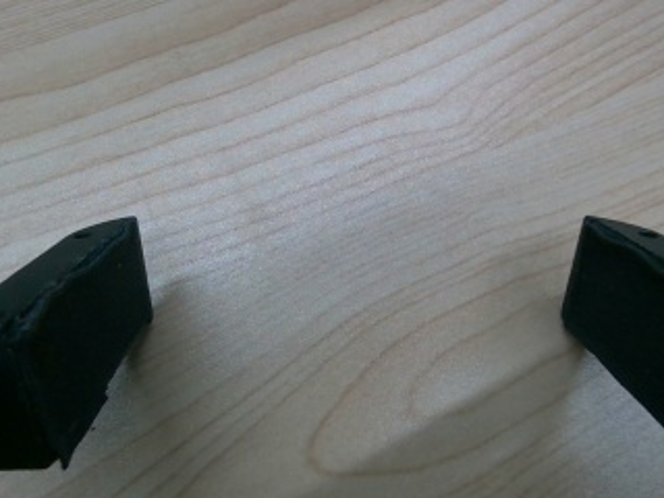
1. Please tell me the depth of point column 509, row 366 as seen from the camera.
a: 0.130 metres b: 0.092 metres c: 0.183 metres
b
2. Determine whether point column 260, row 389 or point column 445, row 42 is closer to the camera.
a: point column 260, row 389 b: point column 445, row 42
a
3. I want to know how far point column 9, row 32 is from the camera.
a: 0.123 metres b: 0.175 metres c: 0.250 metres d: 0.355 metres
a
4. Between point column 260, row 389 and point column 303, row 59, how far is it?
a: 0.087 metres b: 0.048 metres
a
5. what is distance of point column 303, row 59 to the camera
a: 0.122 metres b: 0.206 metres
a
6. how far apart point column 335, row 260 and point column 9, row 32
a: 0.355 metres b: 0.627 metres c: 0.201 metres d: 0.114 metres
d
